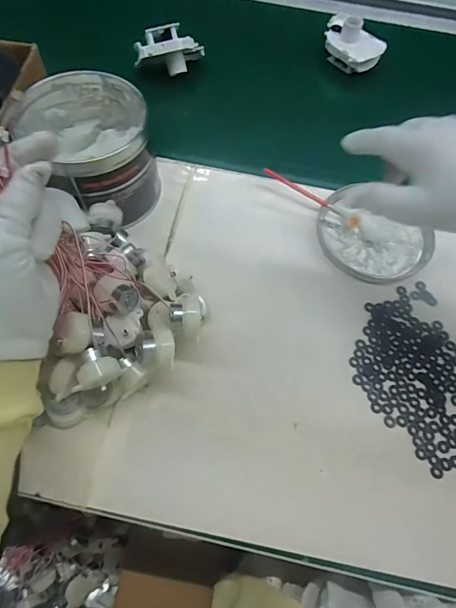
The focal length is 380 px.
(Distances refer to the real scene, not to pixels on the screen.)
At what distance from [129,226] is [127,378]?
165 mm

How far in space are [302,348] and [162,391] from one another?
5.61 inches

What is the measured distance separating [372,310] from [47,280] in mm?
307

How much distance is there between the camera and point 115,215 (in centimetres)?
38.1

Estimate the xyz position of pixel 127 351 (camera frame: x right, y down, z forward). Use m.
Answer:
(-0.087, 0.041, 0.327)

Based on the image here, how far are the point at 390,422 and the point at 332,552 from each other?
11.9cm

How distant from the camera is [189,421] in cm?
33.5

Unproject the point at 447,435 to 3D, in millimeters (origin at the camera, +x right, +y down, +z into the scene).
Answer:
(198, 119, 342)

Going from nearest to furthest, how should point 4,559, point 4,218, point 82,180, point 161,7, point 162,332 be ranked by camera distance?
point 4,218 < point 162,332 < point 82,180 < point 4,559 < point 161,7

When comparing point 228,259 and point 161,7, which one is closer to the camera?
point 228,259

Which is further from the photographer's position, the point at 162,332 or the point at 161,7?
the point at 161,7

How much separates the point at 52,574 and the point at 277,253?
54.9 cm

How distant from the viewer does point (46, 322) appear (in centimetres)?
26.1

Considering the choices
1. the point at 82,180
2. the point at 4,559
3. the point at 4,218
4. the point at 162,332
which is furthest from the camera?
the point at 4,559

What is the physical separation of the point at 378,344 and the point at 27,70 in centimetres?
44.4

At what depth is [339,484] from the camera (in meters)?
0.321

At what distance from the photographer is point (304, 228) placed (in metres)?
0.436

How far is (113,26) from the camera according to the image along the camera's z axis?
2.752 feet

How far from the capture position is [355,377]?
36.3 centimetres

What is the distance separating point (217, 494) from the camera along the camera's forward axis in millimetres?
316

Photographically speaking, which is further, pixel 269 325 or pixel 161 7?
pixel 161 7

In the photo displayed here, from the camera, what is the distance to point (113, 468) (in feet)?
1.042

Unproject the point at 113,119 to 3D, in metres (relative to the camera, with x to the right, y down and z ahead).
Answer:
(-0.131, -0.212, 0.433)
